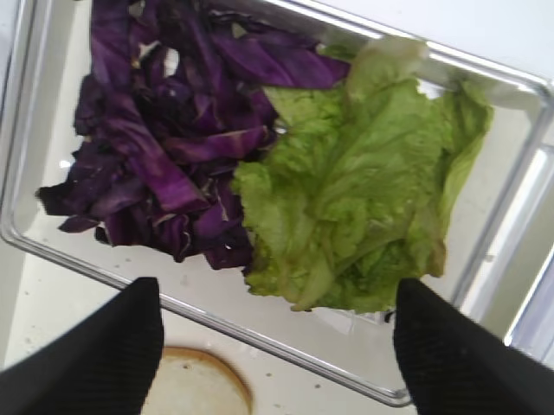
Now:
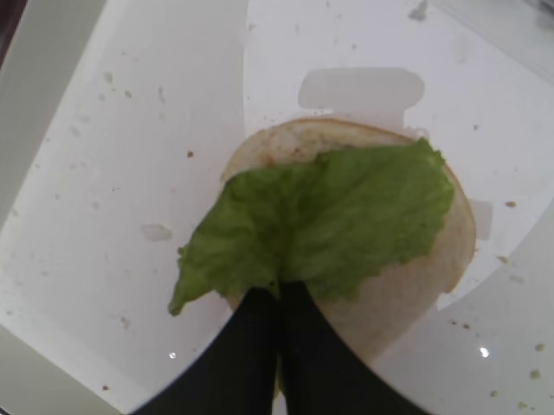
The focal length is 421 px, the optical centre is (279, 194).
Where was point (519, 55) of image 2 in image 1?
[240, 295]
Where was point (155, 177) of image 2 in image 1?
hidden
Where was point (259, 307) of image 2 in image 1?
on the gripper
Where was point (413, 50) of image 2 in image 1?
[185, 300]
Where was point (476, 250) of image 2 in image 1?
[257, 402]
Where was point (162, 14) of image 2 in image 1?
[46, 302]
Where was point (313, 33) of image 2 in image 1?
hidden
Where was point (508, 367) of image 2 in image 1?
out of view
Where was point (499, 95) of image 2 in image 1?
[237, 316]
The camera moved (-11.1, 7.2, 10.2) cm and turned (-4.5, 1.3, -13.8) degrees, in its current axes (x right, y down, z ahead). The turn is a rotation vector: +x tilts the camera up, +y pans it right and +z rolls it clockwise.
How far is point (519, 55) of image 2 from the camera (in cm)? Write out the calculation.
In image 1: (240, 295)
Lens distortion: small
Corrected for the turn = (240, 295) rotated by (4.5, -1.3, 13.8) degrees = (212, 248)
Shift in x = 212 - 519 = -307 px
Pixels from centre = 212 - 279 = -67 px
Depth = (focal length * move right - pixels from centre * move ahead) / shift = (421 * (-11.1) - (-67) * 10.2) / (-307) = (-4673.1 - (-683.4)) / (-307) = -3989.7 / (-307) = 13.0 cm
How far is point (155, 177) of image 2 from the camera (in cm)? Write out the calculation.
In image 1: hidden, so can't triangulate
Estimated depth: about 16.3 cm
